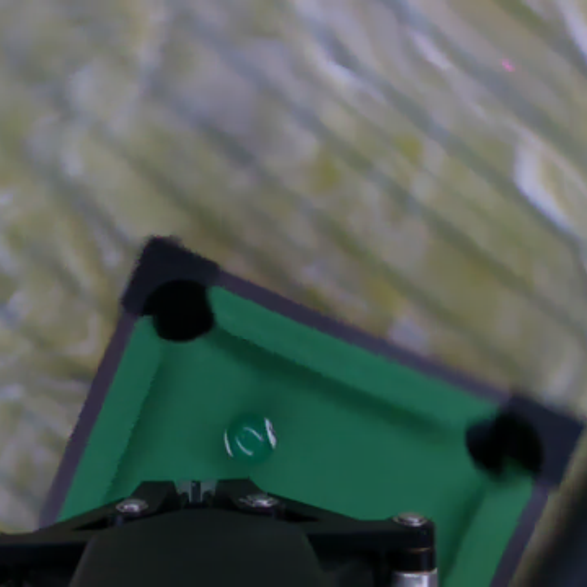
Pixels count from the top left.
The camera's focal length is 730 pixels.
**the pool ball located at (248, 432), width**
Approx. 26 mm

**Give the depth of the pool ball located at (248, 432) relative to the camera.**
Approx. 383 mm

